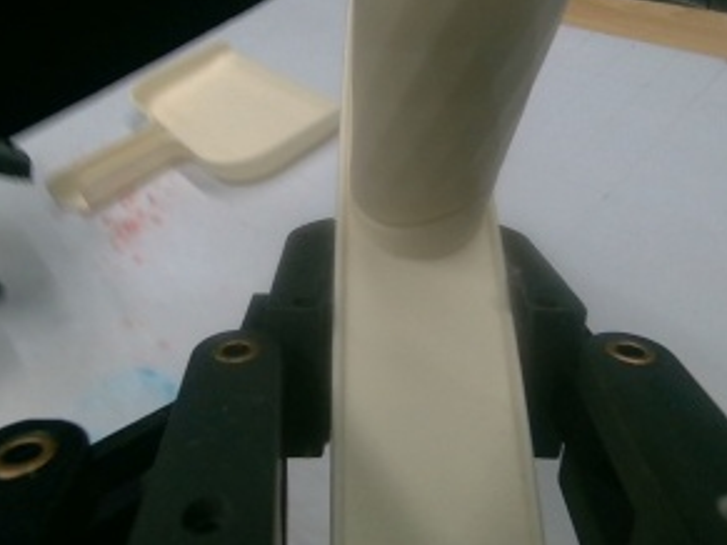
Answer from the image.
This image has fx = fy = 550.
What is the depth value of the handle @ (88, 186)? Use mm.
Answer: About 340 mm
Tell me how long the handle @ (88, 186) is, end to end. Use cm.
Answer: About 8.2 cm
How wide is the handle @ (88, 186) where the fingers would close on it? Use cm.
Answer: About 3.0 cm
